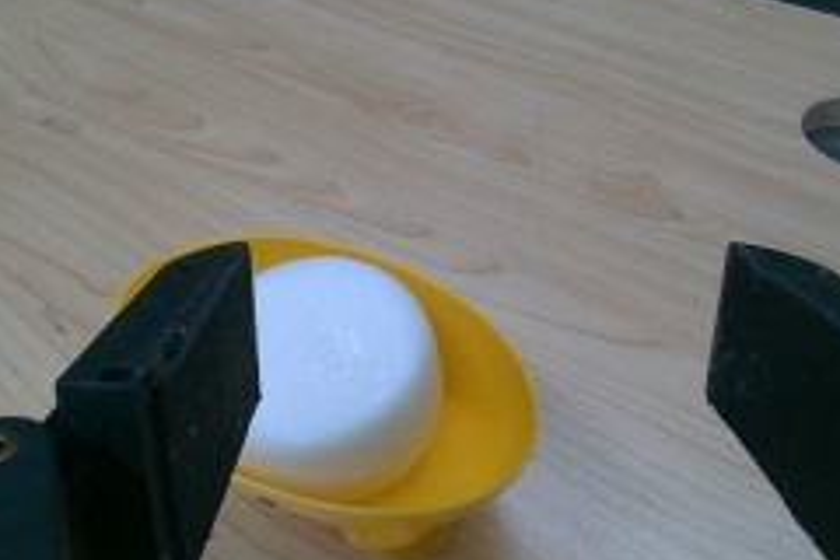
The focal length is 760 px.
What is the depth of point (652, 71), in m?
0.366
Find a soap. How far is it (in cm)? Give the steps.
Position in the image: (348, 351)
Edges: (333, 499), (356, 259)
Size in pixels = √((356 - 333)² + (499 - 259)²) = 241 px
Physical size ≈ 6.5 cm
Distance = focal length · physical size / size in pixels = 760 · 6.5 / 241 = 20.5 cm
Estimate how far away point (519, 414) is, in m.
0.194
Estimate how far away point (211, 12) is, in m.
0.429
